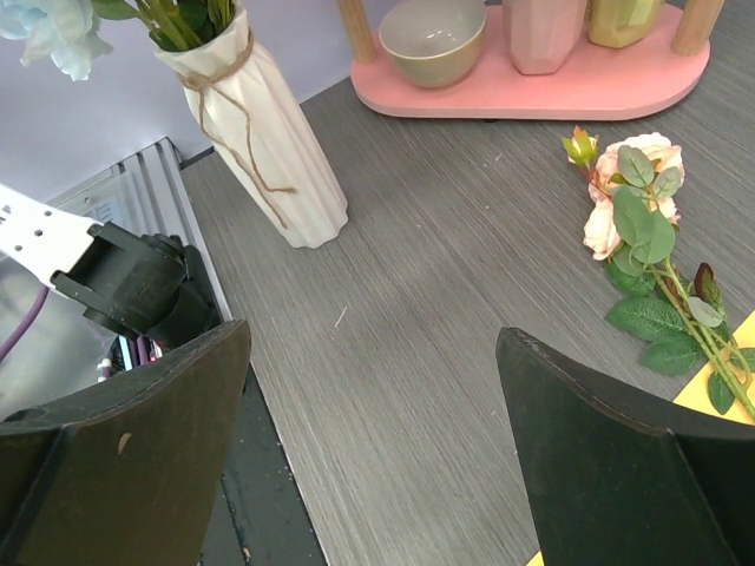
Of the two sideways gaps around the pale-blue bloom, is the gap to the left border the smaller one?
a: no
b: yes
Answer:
b
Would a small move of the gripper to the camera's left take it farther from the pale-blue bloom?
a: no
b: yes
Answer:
a
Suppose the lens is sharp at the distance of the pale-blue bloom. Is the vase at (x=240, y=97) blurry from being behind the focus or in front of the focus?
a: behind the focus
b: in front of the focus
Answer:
a
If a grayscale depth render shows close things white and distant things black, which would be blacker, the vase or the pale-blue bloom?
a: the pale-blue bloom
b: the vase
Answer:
b
